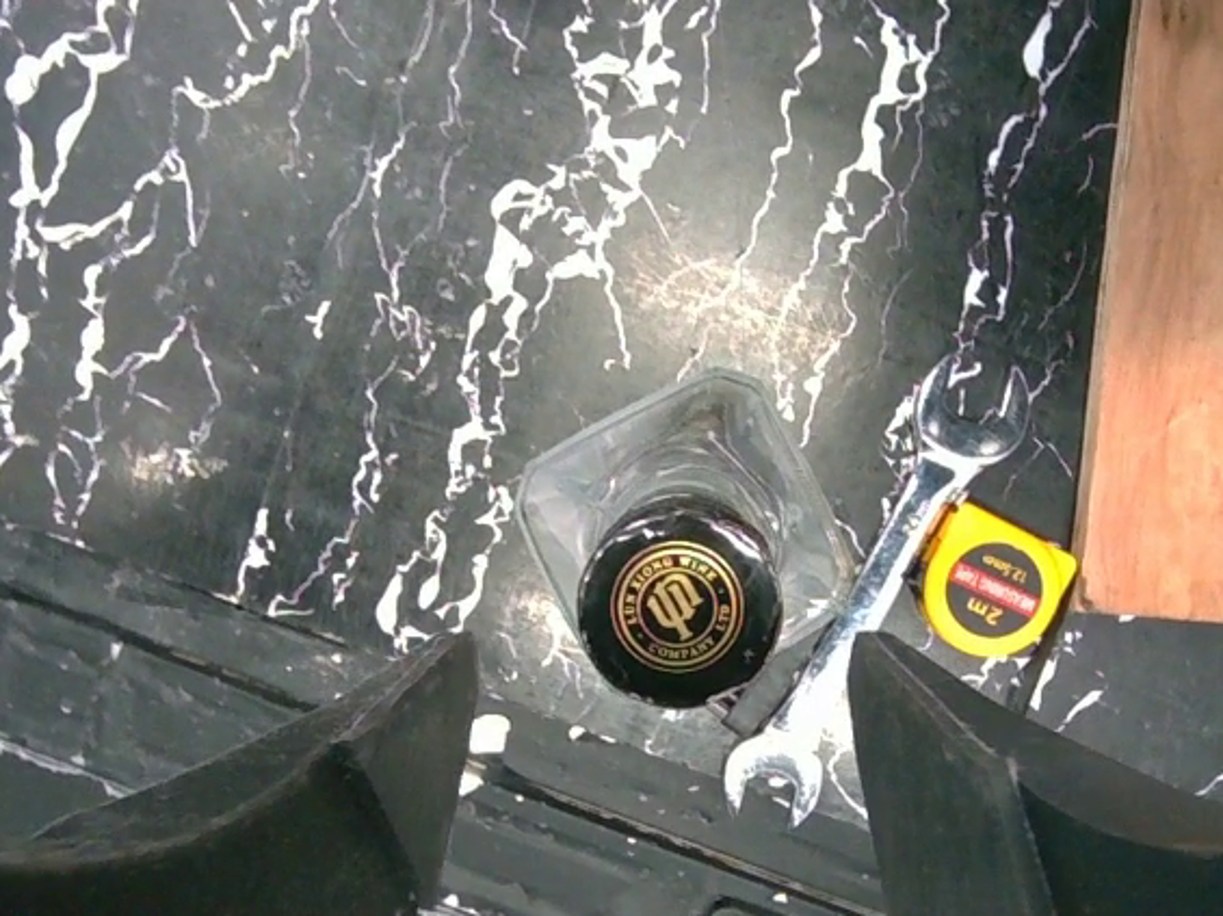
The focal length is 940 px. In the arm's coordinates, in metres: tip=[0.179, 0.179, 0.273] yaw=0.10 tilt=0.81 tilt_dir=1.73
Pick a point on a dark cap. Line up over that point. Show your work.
Dark cap: pixel (680, 583)
Going straight down, the gripper lands at: (660, 649)
Gap right in the image ≈ 0.003 m
Gap up in the image ≈ 0.012 m
Image right, in the arm's axes = (cos(yaw), sin(yaw)) = (cos(0.10), sin(0.10)) = (0.995, 0.100)
Image up, in the arm's axes = (-sin(yaw), cos(yaw)) = (-0.100, 0.995)
Move = gap right * image right + gap up * image up = 0.003 * (0.995, 0.100) + 0.012 * (-0.100, 0.995) = (0.002, 0.012) m
New position = tip + move = (0.179, 0.179) + (0.002, 0.012) = (0.181, 0.191) m
Distance to move = sqrt(0.002^2 + 0.012^2) = 0.012 m
Lined up already (within 0.02 m)? 0.012 < 0.02, so yes
